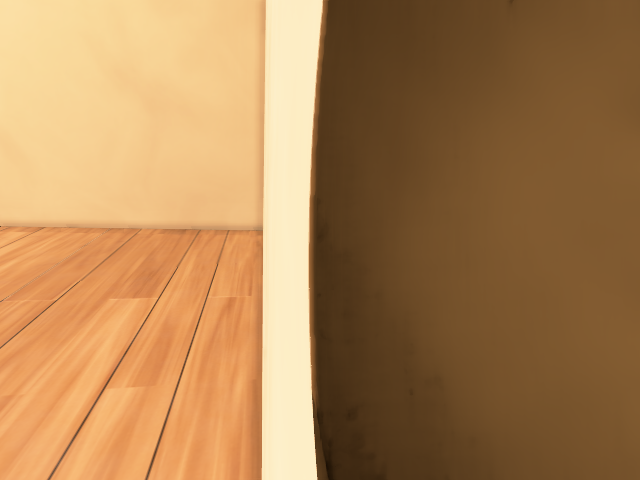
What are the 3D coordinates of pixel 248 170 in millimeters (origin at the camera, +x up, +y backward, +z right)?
(294, -1355, -303)

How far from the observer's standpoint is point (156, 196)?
132.9 cm

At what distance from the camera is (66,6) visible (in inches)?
42.56

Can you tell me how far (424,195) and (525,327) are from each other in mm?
93

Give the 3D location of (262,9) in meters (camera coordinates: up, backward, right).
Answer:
(0.846, -1.174, -0.211)

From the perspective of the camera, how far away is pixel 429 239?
7.11 inches

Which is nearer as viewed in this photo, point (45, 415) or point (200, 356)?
point (45, 415)

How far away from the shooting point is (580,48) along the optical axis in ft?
0.31

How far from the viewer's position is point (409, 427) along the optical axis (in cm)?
20.2

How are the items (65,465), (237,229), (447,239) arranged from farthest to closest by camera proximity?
1. (237,229)
2. (65,465)
3. (447,239)

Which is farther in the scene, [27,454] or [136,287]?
[136,287]

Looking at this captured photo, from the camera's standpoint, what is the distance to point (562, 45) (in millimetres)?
101

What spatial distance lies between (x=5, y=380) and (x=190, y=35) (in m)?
1.16

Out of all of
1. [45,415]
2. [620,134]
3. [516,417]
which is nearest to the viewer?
[620,134]

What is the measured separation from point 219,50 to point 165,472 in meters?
1.29

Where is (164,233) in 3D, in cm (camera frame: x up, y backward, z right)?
(2.7, -132.8, -64.5)

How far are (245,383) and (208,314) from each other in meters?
0.26

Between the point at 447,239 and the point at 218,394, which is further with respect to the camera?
the point at 218,394

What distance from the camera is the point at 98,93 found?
117.7cm

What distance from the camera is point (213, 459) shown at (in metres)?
0.45

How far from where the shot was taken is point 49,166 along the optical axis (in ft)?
4.03

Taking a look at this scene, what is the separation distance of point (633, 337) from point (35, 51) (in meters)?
1.63

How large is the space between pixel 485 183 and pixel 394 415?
173 mm
